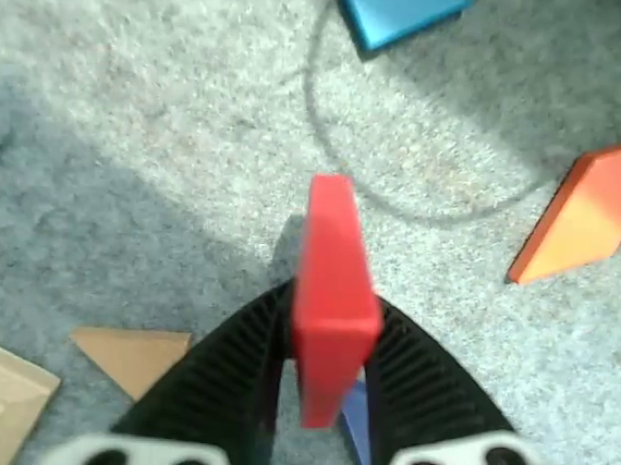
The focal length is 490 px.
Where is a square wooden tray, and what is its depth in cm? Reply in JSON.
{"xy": [23, 388], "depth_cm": 14.7}
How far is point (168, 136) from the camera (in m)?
0.15
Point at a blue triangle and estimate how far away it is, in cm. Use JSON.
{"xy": [391, 2], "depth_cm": 14.4}
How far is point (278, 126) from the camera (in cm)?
15.5
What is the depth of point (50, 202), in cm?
14.8
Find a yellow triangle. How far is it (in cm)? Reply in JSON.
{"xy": [135, 358], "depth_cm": 15.1}
